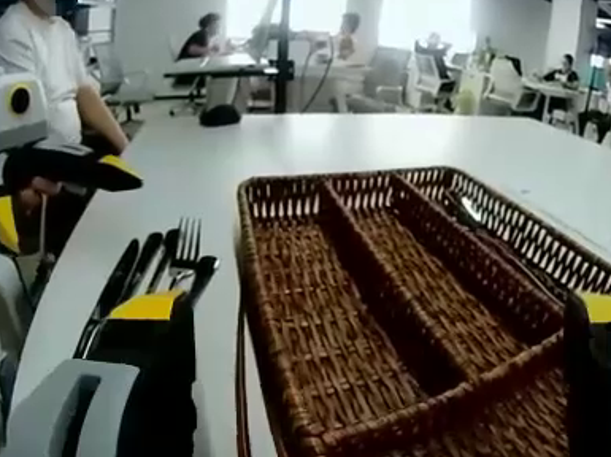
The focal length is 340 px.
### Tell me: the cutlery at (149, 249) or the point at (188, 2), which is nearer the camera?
cutlery at (149, 249)

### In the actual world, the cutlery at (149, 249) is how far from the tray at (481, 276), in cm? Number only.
29.2

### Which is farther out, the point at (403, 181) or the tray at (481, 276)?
point at (403, 181)

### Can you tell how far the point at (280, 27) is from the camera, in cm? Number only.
84.0

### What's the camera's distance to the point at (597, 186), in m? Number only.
0.435

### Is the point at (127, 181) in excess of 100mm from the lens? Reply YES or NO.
YES

